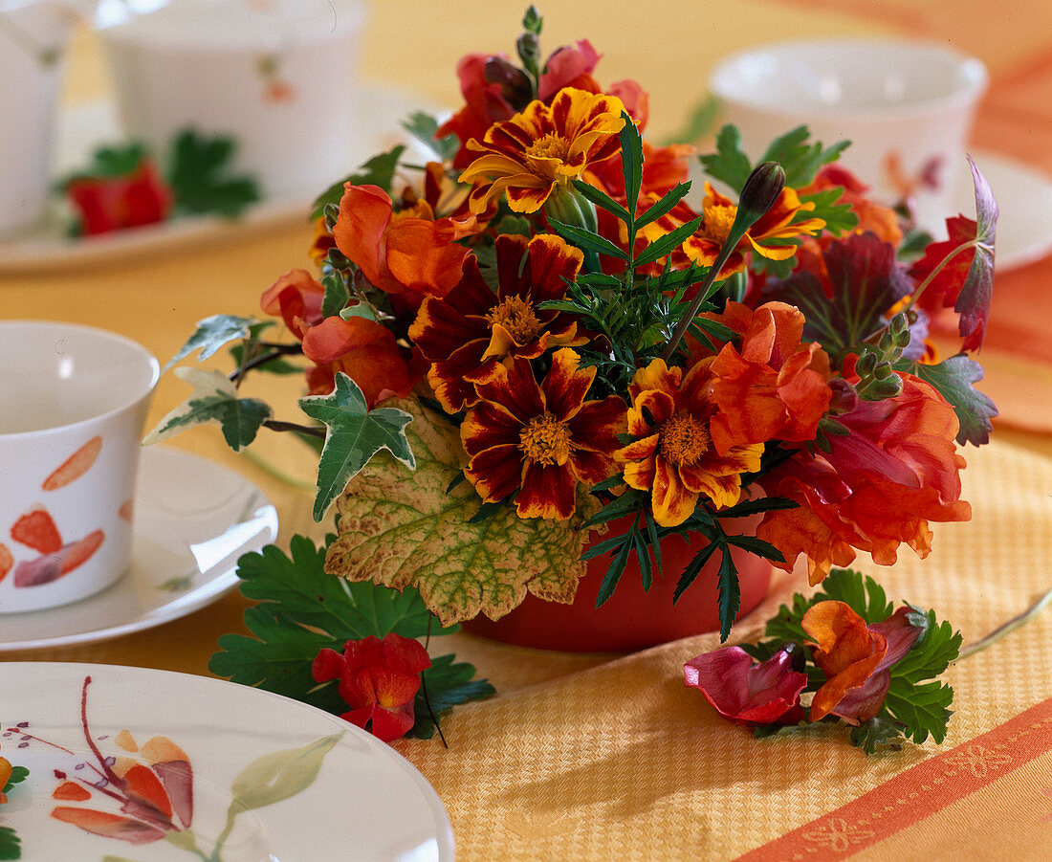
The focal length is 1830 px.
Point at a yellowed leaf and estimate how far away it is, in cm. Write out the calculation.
Location: (445, 538)
Edges: (342, 496), (578, 578)
Apparent span = √((578 − 342)² + (578 − 496)²) = 250 px
Actual span ≈ 6.3 cm
Distance = focal length × actual span / apparent span = 1830 × 6.3 / 250 = 46.1 cm
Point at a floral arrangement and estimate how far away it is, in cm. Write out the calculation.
Location: (598, 374)
Edges: (149, 437), (982, 323)
Apparent span = √((982 − 149)² + (437 − 323)²) = 841 px
Actual span ≈ 21.2 cm
Distance = focal length × actual span / apparent span = 1830 × 21.2 / 841 = 46.1 cm
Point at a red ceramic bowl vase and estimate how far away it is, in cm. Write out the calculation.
Location: (632, 605)
Edges: (466, 629), (769, 570)
Apparent span = √((769 − 466)² + (629 − 570)²) = 309 px
Actual span ≈ 8.5 cm
Distance = focal length × actual span / apparent span = 1830 × 8.5 / 309 = 50.3 cm
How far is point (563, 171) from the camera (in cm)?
45.7
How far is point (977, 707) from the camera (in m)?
0.485
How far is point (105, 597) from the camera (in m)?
0.525
